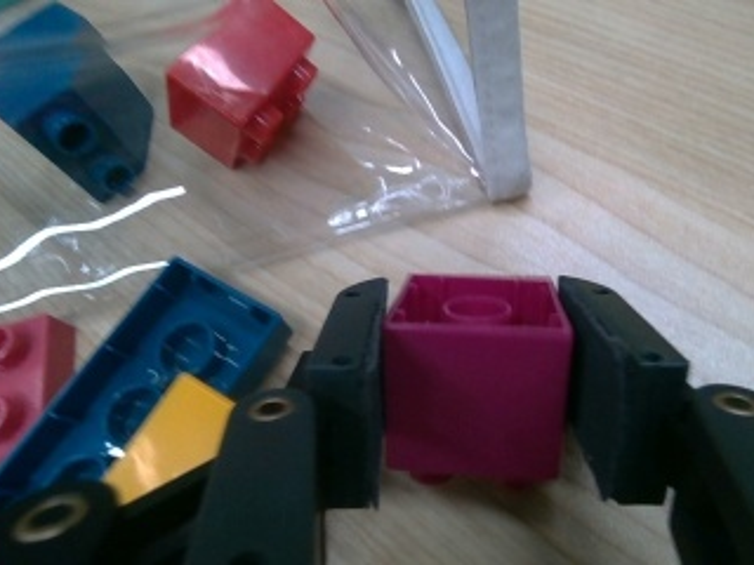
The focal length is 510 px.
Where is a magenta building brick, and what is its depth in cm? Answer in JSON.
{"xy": [477, 377], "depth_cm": 7.5}
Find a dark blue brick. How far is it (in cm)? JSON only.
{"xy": [71, 107], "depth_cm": 12.0}
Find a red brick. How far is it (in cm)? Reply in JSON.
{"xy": [241, 76], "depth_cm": 11.4}
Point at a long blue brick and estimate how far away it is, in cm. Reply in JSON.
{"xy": [142, 399], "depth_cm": 10.6}
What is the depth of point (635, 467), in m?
0.066
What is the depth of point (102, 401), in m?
0.108
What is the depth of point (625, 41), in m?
0.150
